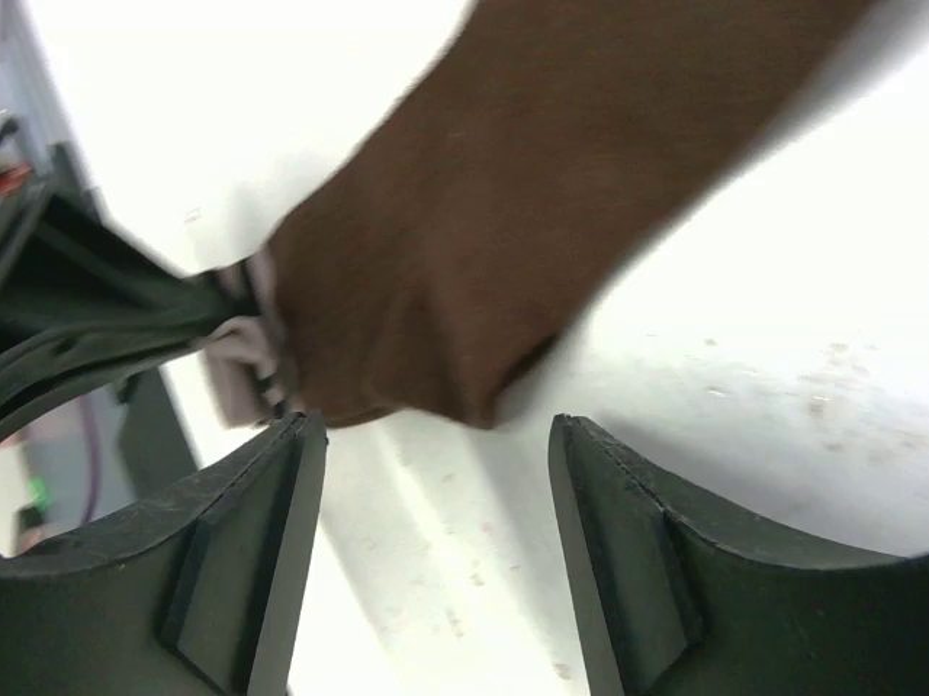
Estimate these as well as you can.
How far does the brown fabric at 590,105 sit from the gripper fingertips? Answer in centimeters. Estimated at 8.3 centimeters.
